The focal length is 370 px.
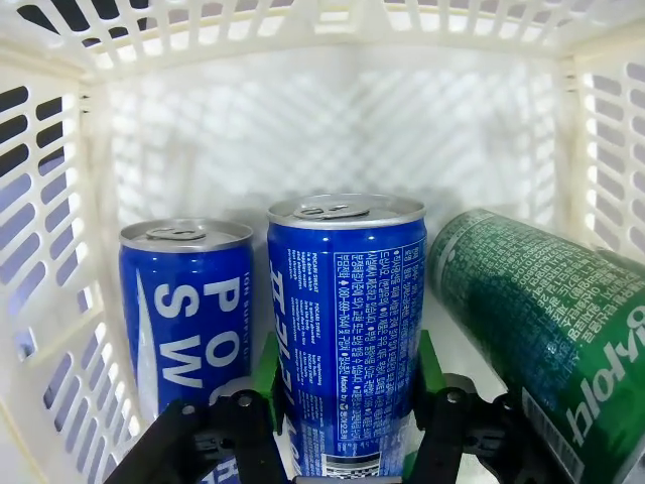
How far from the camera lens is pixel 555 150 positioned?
0.492ft

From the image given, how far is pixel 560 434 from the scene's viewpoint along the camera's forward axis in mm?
67

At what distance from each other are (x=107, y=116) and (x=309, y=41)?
0.096 meters

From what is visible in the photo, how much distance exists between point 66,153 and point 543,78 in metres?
0.221

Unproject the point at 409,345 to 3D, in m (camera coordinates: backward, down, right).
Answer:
(-0.111, 0.031, 0.028)

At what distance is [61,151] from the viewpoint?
0.122m

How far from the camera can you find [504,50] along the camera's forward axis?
0.137 meters

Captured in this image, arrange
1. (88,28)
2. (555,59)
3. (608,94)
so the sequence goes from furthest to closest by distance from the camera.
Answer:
(555,59), (608,94), (88,28)

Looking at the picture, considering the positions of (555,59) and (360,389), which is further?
(555,59)

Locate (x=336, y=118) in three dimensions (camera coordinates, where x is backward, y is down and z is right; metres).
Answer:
(-0.146, -0.054, 0.006)

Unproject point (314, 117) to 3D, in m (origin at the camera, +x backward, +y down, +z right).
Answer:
(-0.146, -0.054, -0.003)

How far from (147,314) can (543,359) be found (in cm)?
11.8

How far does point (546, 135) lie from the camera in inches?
5.83

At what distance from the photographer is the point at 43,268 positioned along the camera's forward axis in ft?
0.362

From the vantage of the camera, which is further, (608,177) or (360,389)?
(608,177)

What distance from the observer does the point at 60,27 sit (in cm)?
7.8

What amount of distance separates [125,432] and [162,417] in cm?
9.4

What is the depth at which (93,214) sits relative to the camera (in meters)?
0.146

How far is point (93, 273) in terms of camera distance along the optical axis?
0.478 feet

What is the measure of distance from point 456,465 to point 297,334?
5.8 cm

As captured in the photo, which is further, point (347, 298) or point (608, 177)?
point (608, 177)

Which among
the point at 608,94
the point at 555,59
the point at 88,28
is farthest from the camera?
the point at 555,59

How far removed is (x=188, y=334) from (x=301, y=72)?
111mm
